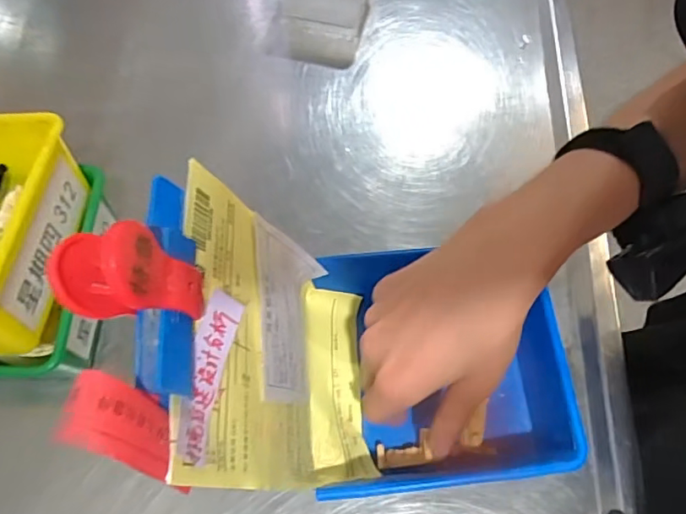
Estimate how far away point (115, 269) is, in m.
0.189
